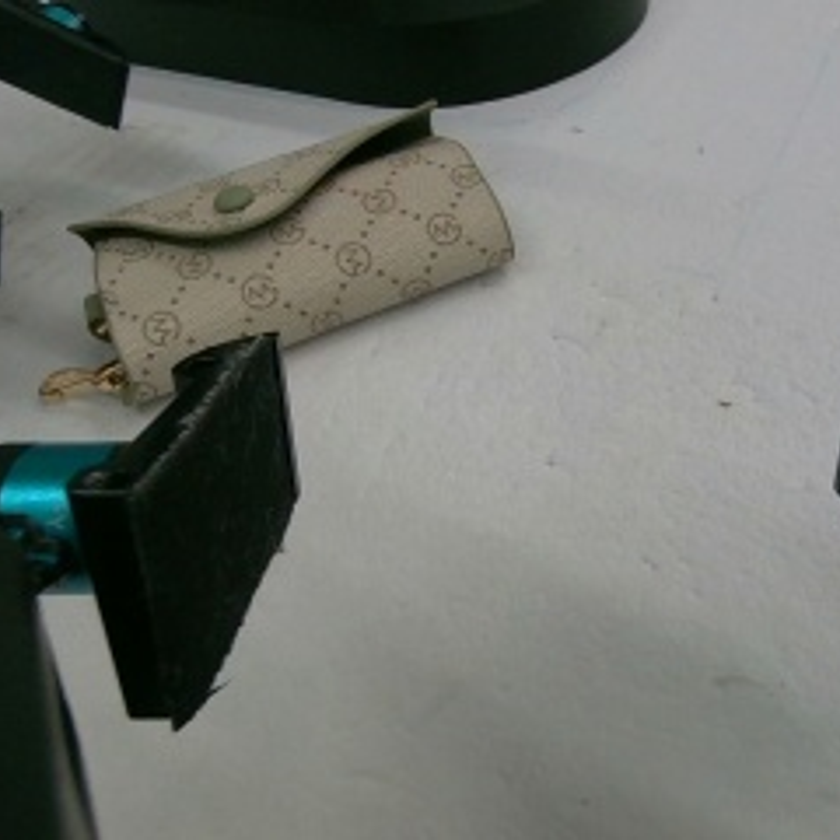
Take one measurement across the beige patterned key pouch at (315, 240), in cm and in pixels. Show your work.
Actual size ≈ 10.6 cm
Edges: (88, 320), (485, 182)
Size in pixels = √((485 - 88)² + (320 - 182)²) = 420 px
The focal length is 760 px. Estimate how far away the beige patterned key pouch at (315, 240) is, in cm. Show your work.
Depth = focal length × actual size / size in pixels = 760 × 10.6 / 420 = 19.2 cm
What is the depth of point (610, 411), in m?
0.17
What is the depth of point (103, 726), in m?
0.14
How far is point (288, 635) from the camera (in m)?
0.14
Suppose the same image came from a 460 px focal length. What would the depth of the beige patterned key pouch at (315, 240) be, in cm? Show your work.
Depth = focal length × actual size / size in pixels = 460 × 10.6 / 420 = 11.6 cm
